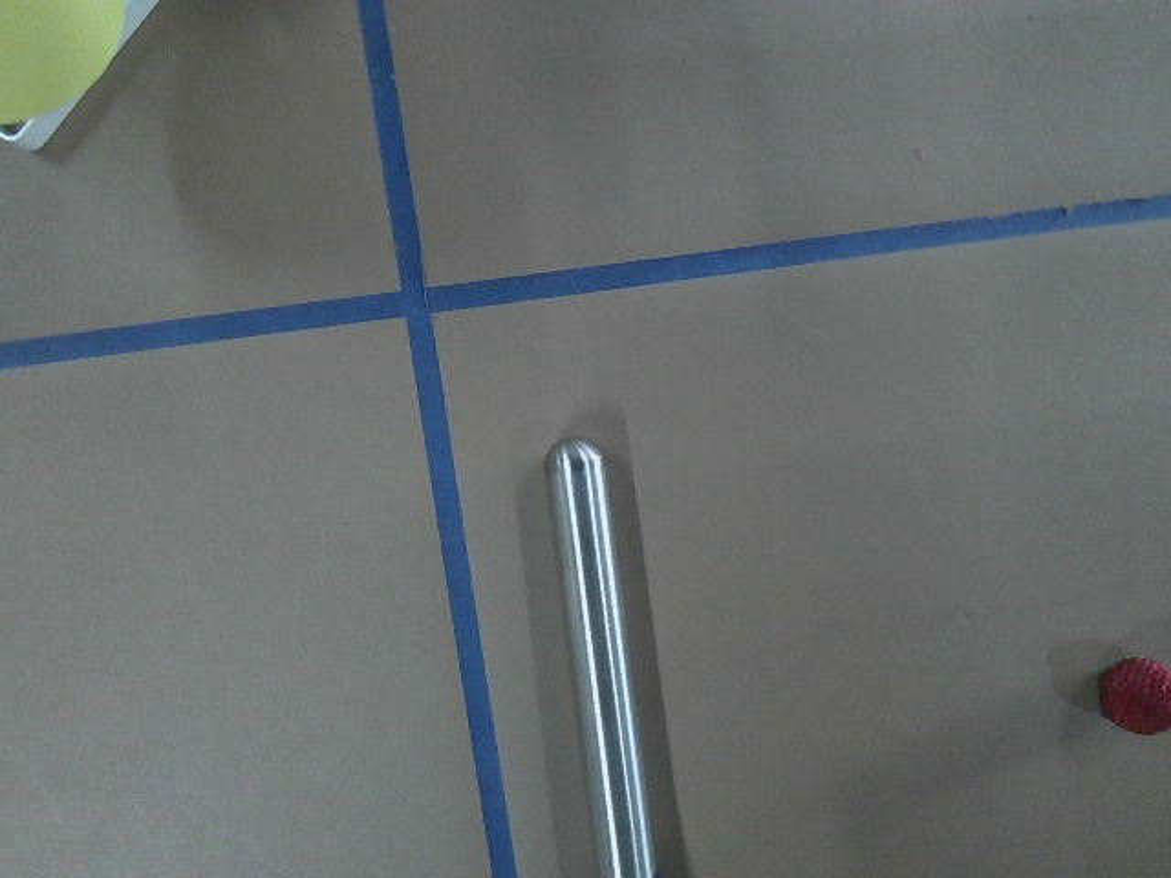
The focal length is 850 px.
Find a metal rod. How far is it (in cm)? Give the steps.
Pixel: (575, 465)
Edges: (573, 663), (625, 656)
Size in pixels = sqrt((625 - 573)**2 + (663 - 656)**2) = 52 px
True size ~ 2.1 cm
Depth = focal length * true size / size in pixels = 850 * 2.1 / 52 = 34.3 cm
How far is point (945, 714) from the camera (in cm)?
35.7
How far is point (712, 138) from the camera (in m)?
0.331
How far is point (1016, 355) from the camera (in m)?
0.349
